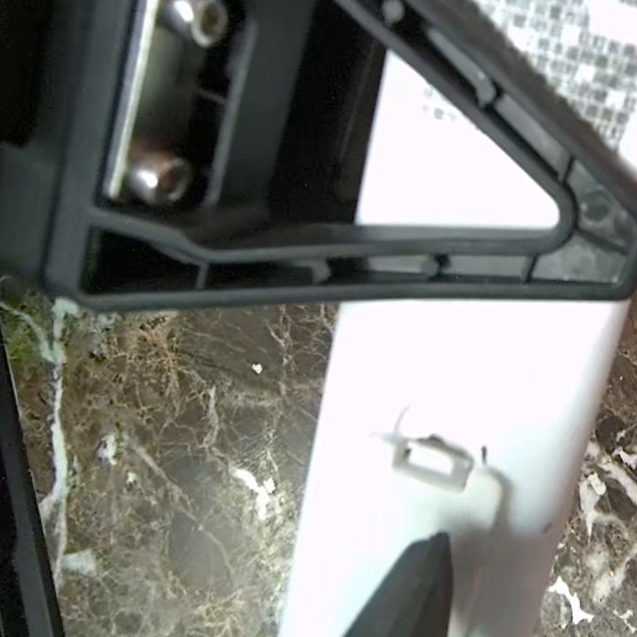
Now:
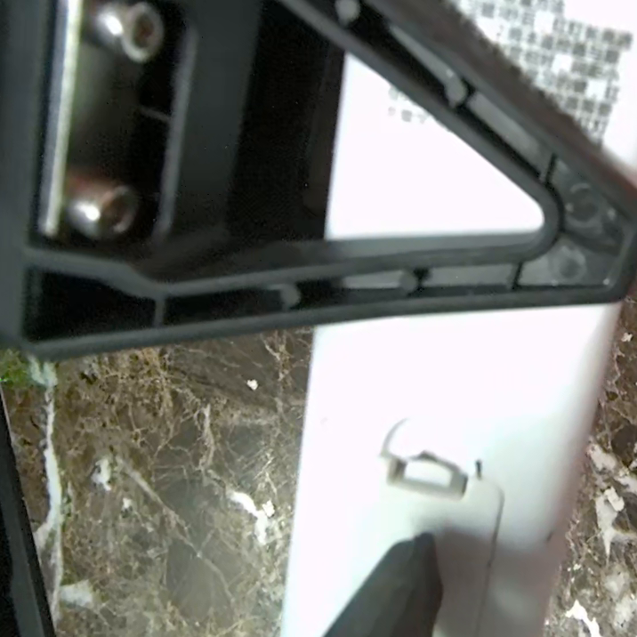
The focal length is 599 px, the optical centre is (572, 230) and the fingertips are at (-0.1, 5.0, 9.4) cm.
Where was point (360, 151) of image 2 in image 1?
[393, 144]
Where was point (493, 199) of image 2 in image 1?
[513, 195]
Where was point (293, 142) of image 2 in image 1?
[329, 136]
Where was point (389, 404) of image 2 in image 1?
[401, 388]
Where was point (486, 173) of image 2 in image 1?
[508, 170]
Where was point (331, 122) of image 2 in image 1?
[368, 116]
